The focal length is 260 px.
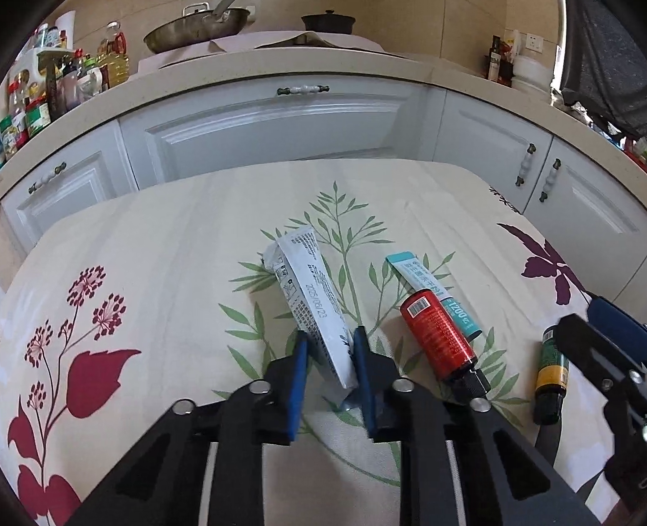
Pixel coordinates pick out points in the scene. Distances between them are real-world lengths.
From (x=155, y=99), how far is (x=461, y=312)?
0.563 m

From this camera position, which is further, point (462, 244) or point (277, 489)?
point (462, 244)

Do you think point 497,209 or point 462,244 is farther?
point 497,209

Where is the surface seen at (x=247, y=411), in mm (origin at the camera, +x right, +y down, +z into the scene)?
(-23, 43, 63)

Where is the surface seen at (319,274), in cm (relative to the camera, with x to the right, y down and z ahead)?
(-0.2, 0.6, 13.0)

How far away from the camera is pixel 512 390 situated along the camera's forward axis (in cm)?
11.0

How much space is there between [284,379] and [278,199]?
0.202 metres

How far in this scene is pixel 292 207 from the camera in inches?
9.44

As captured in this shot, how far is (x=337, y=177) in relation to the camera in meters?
0.288

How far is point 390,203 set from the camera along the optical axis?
0.250m

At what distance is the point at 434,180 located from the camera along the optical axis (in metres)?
0.300

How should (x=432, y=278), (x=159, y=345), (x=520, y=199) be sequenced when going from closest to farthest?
(x=159, y=345)
(x=432, y=278)
(x=520, y=199)

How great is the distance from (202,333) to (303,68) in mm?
535

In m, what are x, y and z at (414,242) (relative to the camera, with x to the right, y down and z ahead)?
(0.077, -0.018, 0.206)

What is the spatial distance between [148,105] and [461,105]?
2.452ft

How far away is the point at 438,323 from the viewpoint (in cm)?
12.6

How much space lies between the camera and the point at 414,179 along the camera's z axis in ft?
0.972

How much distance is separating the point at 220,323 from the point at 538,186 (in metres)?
0.674

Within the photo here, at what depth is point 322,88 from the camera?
46.4 centimetres

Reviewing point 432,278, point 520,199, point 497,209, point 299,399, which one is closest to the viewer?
point 299,399

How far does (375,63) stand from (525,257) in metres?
0.554

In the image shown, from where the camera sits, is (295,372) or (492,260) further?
(492,260)

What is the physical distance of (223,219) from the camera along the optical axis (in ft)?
0.747
